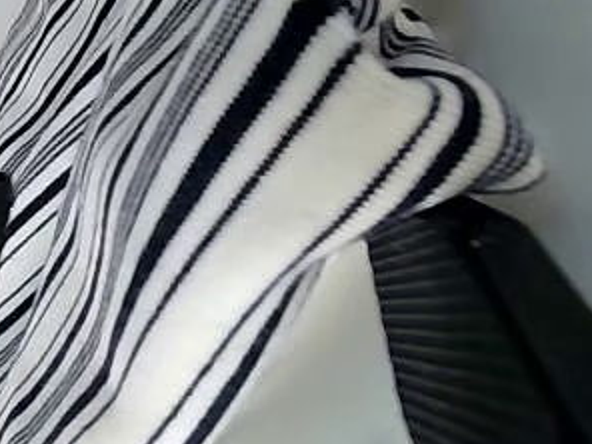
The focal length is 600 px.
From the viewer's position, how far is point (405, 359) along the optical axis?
86 millimetres

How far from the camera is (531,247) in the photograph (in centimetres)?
7.5

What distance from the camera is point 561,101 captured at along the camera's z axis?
96 mm

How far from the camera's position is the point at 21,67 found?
0.24m

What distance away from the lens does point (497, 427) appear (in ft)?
0.22

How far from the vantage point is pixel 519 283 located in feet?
0.23

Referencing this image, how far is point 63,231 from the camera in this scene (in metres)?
0.18

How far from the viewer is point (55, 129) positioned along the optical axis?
0.21 meters
